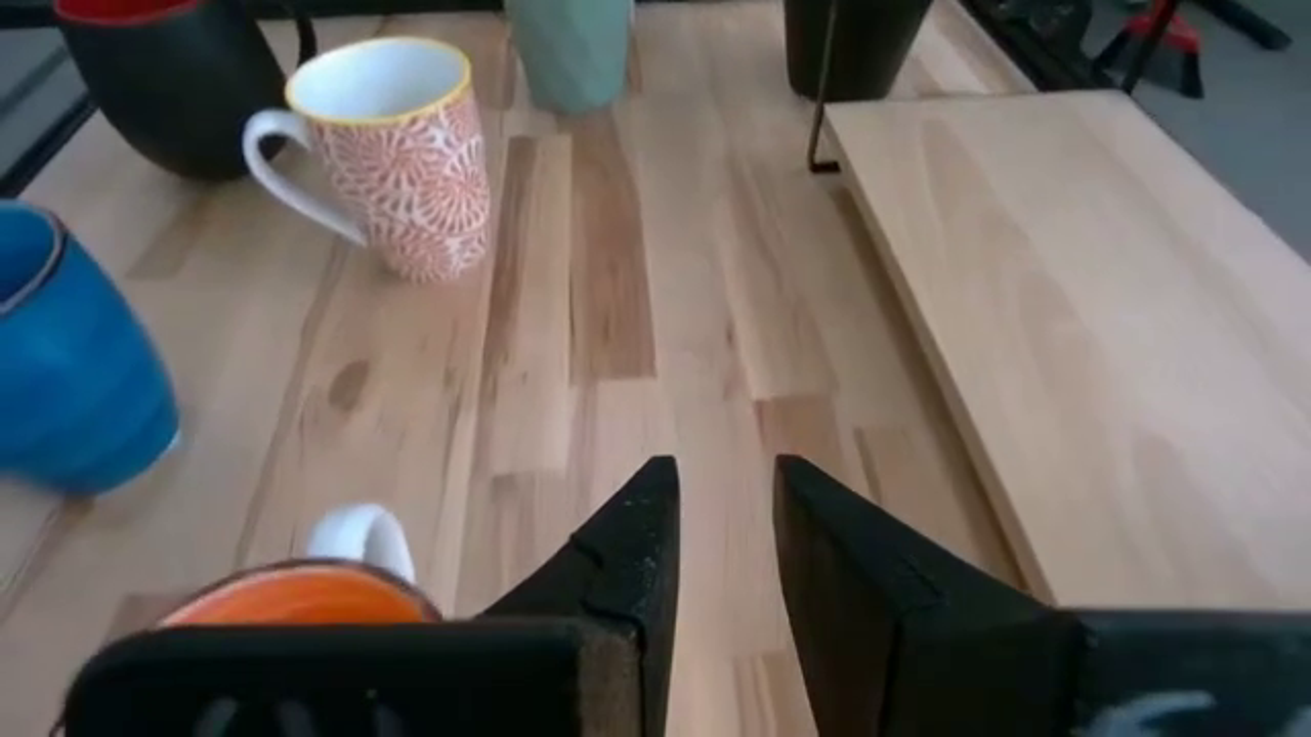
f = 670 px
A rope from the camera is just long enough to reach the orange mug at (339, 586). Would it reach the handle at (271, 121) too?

no

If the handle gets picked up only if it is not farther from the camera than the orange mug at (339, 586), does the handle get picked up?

no

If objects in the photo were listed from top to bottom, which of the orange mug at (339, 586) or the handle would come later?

the orange mug

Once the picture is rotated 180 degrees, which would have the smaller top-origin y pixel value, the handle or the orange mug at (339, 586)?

the orange mug

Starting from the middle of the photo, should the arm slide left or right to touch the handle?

left

